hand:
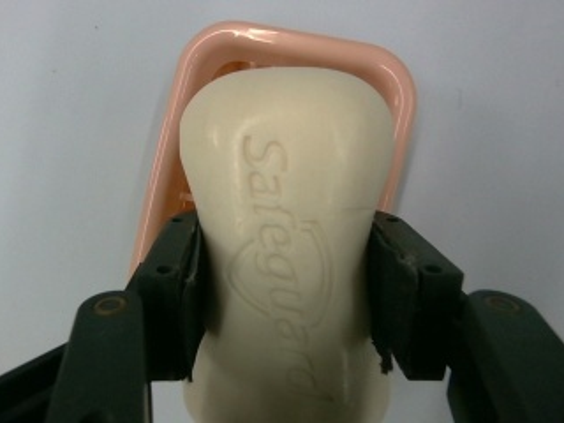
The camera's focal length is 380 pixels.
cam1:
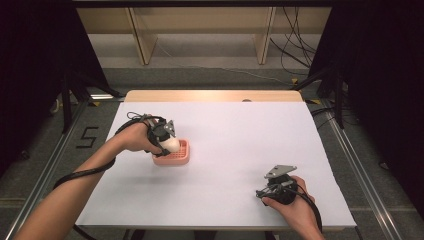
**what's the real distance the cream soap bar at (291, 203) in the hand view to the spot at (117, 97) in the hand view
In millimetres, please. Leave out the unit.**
134

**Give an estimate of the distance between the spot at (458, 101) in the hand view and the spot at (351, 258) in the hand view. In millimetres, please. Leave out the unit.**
106

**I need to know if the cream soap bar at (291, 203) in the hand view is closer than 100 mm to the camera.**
yes

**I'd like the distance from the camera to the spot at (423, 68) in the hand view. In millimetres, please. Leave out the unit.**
157

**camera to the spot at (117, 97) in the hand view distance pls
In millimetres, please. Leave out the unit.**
171

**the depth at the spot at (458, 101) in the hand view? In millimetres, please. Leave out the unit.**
156

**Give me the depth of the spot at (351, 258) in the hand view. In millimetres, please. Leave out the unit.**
82

